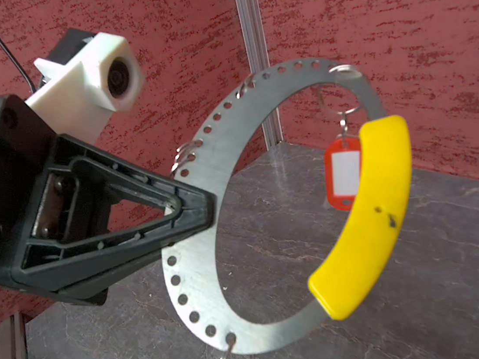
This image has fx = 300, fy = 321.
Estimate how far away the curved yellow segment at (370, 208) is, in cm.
11.5
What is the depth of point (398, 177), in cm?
11.2
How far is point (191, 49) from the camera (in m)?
0.629
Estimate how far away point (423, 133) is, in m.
0.510
